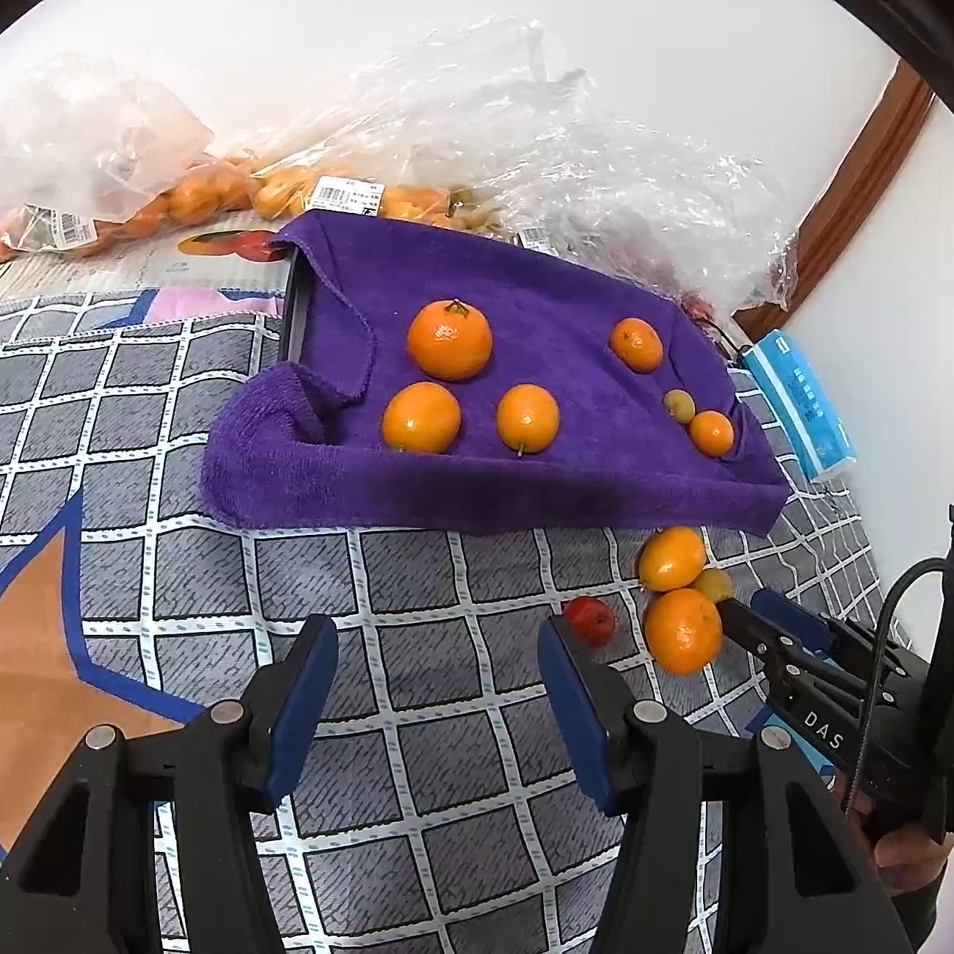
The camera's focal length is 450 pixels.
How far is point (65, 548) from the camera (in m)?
0.131
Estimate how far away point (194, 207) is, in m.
0.246
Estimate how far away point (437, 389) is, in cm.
18.9
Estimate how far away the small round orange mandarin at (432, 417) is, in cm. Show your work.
Physical size: about 3.2 cm
Endpoints: (384, 414), (460, 419)
Size in pixels = sqrt((460 - 384)^2 + (419 - 414)^2) = 76 px
Depth = focal length * physical size / size in pixels = 450 * 3.2 / 76 = 18.9 cm
